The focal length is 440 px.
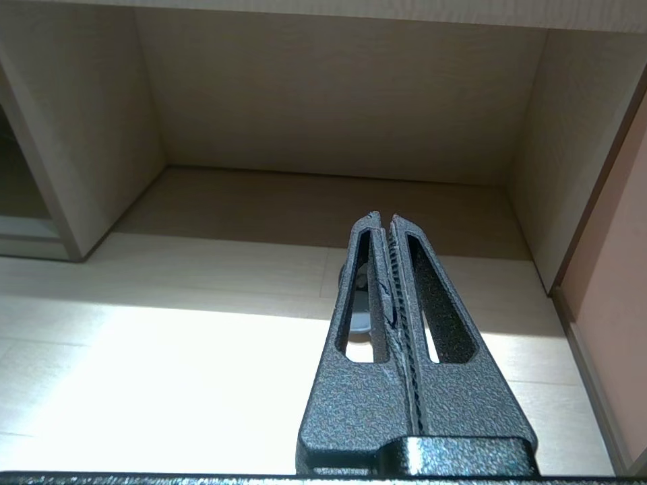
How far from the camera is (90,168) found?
1.13 m

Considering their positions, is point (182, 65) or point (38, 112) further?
point (182, 65)

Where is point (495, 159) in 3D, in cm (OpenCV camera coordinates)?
(55.3, -26.8, 136.1)

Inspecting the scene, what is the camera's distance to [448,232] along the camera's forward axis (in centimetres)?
122.3

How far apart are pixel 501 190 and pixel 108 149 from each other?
1177mm

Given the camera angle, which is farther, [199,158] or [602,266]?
[199,158]

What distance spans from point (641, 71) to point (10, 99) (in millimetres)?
1164

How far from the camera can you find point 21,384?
0.86 m

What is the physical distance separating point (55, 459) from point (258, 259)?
579 millimetres

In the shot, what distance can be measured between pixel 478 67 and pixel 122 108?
1005 mm

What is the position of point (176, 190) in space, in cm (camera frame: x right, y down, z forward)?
(-45.8, -16.2, 139.3)

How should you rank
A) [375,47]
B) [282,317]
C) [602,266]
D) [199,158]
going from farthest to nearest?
[199,158], [375,47], [282,317], [602,266]

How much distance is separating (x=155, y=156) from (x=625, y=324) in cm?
135.8

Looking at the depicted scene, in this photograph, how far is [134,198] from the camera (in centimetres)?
134.6

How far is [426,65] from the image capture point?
4.012 feet

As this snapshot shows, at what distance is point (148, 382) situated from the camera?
33.80 inches

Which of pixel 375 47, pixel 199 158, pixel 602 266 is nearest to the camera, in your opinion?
pixel 602 266

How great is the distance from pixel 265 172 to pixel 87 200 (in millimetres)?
548

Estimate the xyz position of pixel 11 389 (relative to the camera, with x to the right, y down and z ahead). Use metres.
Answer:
(-0.588, 0.278, 0.854)

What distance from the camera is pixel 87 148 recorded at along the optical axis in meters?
1.11

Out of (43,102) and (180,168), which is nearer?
(43,102)

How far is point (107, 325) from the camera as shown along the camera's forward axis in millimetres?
975

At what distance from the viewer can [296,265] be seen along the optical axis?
3.666 ft
